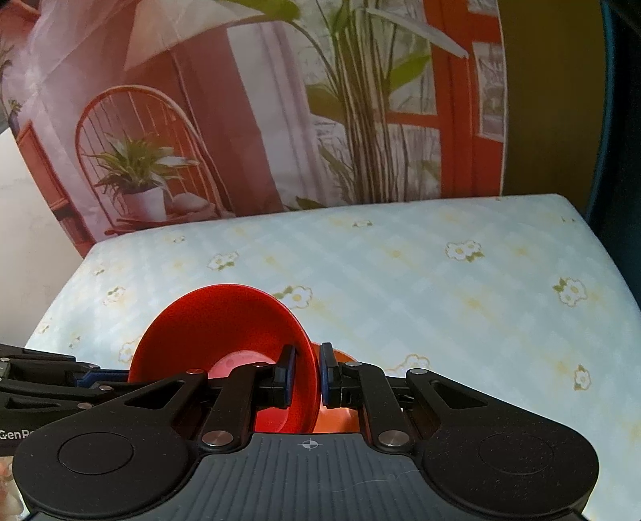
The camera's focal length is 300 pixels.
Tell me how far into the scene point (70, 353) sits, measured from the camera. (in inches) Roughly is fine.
14 inches
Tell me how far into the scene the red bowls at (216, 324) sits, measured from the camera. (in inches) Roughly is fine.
7 inches
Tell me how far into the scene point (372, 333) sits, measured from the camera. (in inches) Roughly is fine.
11 inches
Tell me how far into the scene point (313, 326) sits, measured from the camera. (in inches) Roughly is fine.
12 inches
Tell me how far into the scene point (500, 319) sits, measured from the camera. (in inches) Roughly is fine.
9 inches
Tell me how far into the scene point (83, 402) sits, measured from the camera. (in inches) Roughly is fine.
4 inches
